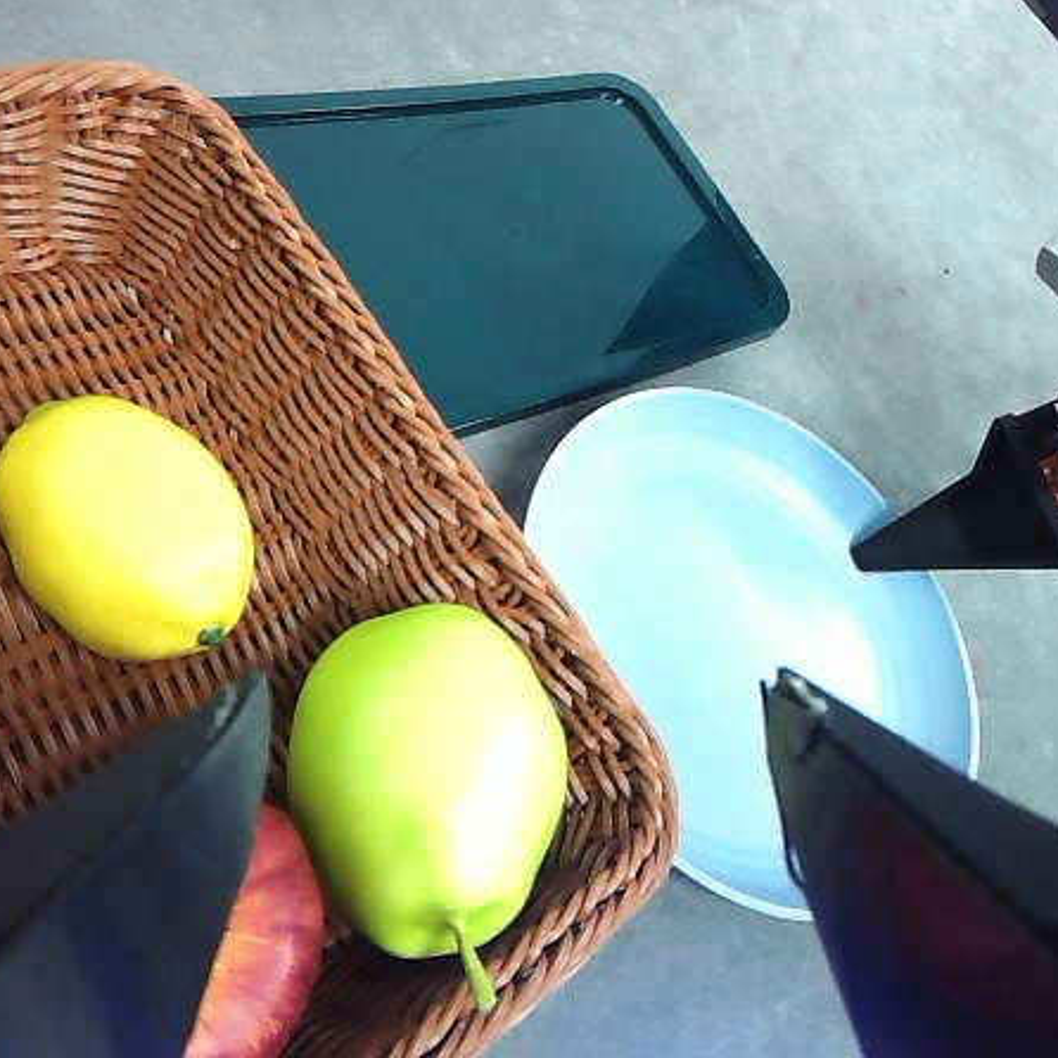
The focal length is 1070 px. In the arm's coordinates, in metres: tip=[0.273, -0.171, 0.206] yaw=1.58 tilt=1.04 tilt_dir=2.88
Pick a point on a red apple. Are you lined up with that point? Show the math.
Red apple: at (255, 942)
Spot straight below the gripper: (215, 998)
Error right in the picture ≈ -0.039 m (measured in the arm's xy plane; from this camera angle, the point appears right of the landing spot)
Error up in the picture ≈ -0.043 m (measured in the arm's xy plane; from this camera angle, the point appears above the landing spot)
Picture right, in the arm's axes = (cos(yaw), sin(yaw)) = (cos(1.58), sin(1.58)) = (-0.009, 1.000)
Picture up, in the arm's axes = (-sin(yaw), cos(yaw)) = (-1.000, -0.009)
Move = error right × picture right + error up × picture up = -0.039 × (-0.009, 1.000) + (-0.043) × (-1.000, -0.009) = (0.043, -0.039) m
New position = tip + move = (0.273, -0.171) + (0.043, -0.039) = (0.316, -0.210) m
Length of the move = √(0.043² + (-0.039)²) = 0.058 m
Lined up (within 0.02 m)? 0.058 ≥ 0.02, so no
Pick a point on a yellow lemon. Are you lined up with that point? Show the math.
Yellow lemon: at (119, 525)
Spot straight below the gripper: (215, 998)
Error right in the picture ≈ -0.051 m
Error up in the picture ≈ 0.094 m
Picture right, in the arm's axes = (cos(yaw), sin(yaw)) = (cos(1.58), sin(1.58)) = (-0.009, 1.000)
Picture up, in the arm's axes = (-sin(yaw), cos(yaw)) = (-1.000, -0.009)
Move = error right × picture right + error up × picture up = -0.051 × (-0.009, 1.000) + 0.094 × (-1.000, -0.009) = (-0.094, -0.052) m
New position = tip + move = (0.273, -0.171) + (-0.094, -0.052) = (0.179, -0.223) m
Length of the move = √((-0.094)² + (-0.052)²) = 0.107 m
Lined up (within 0.02 m)? 0.107 ≥ 0.02, so no
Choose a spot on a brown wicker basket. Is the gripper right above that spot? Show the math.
Brown wicker basket: at (340, 373)
Spot straight below the gripper: (215, 998)
Error right in the picture ≈ 0.000 m
Error up in the picture ≈ 0.166 m
Picture right, in the arm's axes = (cos(yaw), sin(yaw)) = (cos(1.58), sin(1.58)) = (-0.009, 1.000)
Picture up, in the arm's axes = (-sin(yaw), cos(yaw)) = (-1.000, -0.009)
Move = error right × picture right + error up × picture up = 0.000 × (-0.009, 1.000) + 0.166 × (-1.000, -0.009) = (-0.166, -0.001) m
New position = tip + move = (0.273, -0.171) + (-0.166, -0.001) = (0.107, -0.172) m
Length of the move = √((-0.166)² + (-0.001)²) = 0.166 m
Lined up (within 0.02 m)? 0.166 ≥ 0.02, so no
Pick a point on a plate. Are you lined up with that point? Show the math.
Plate: at (741, 608)
Spot straight below the gripper: (215, 998)
Error right in the picture ≈ 0.181 m
Error up in the picture ≈ 0.154 m
Picture right, in the arm's axes = (cos(yaw), sin(yaw)) = (cos(1.58), sin(1.58)) = (-0.009, 1.000)
Picture up, in the arm's axes = (-sin(yaw), cos(yaw)) = (-1.000, -0.009)
Move = error right × picture right + error up × picture up = 0.181 × (-0.009, 1.000) + 0.154 × (-1.000, -0.009) = (-0.156, 0.180) m
New position = tip + move = (0.273, -0.171) + (-0.156, 0.180) = (0.117, 0.009) m
Length of the move = √((-0.156)² + 0.180²) = 0.238 m
Lined up (within 0.02 m)? 0.238 ≥ 0.02, so no
